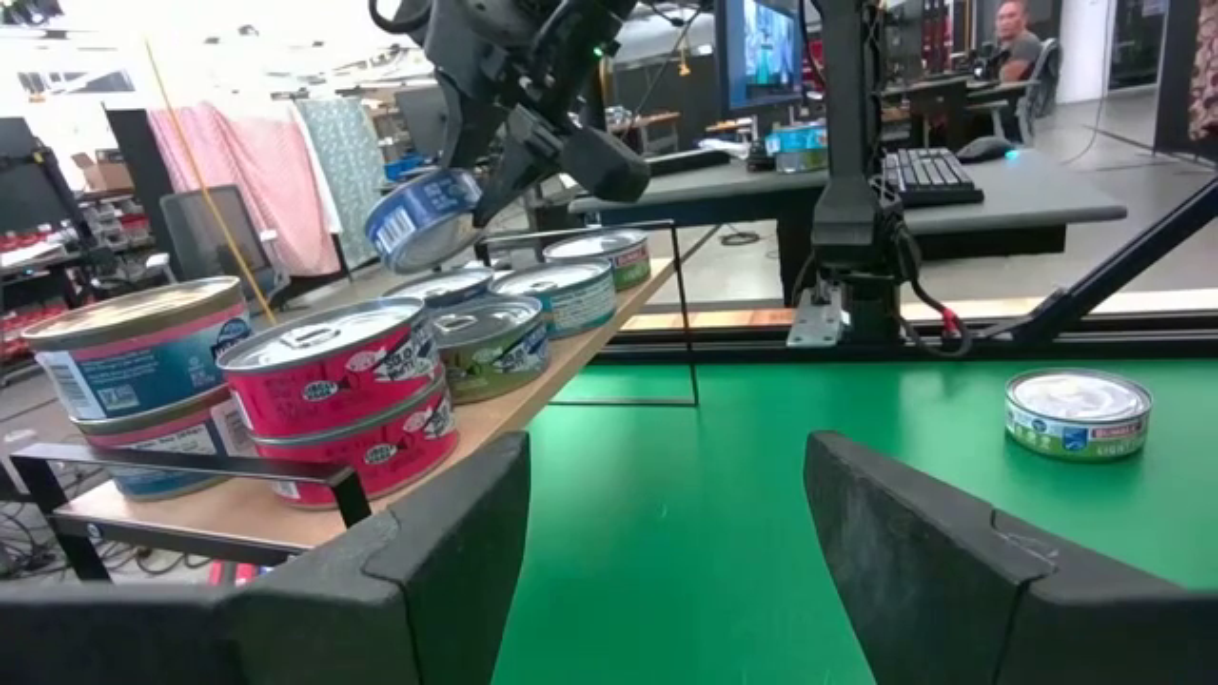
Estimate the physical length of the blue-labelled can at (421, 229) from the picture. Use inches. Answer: 3.1 inches
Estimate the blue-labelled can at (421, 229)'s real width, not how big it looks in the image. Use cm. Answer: 5.3 centimetres
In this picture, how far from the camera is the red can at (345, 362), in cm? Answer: 22.9 centimetres
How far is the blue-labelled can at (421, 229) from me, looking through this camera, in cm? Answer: 39.4 centimetres
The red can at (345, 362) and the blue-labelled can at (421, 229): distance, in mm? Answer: 186 millimetres
